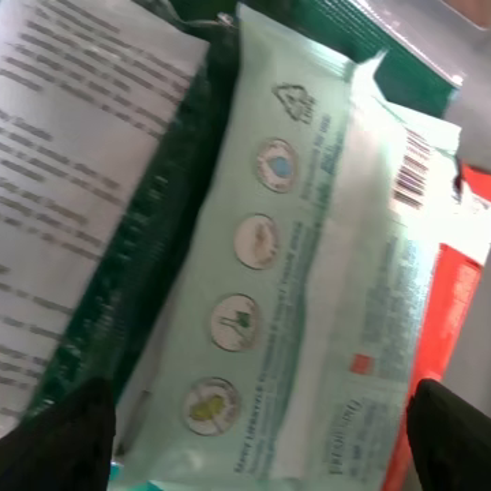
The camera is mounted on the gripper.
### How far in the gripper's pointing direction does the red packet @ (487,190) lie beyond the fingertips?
3.1 in

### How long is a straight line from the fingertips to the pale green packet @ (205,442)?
0.7 in

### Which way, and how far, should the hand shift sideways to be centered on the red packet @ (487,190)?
right by 3.2 in

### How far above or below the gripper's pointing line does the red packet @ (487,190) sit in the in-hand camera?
up by 0.8 in

